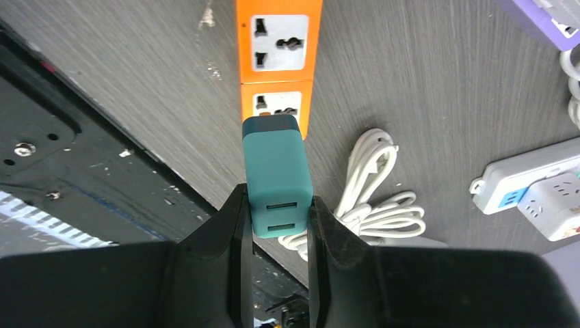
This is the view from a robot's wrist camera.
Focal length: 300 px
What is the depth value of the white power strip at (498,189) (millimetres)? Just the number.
366
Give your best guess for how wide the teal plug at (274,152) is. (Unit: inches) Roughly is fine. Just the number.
1
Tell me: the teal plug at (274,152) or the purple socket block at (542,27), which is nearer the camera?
teal plug
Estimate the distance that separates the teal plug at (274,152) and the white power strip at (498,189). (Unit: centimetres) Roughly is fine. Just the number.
36
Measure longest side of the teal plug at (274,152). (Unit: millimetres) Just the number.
54
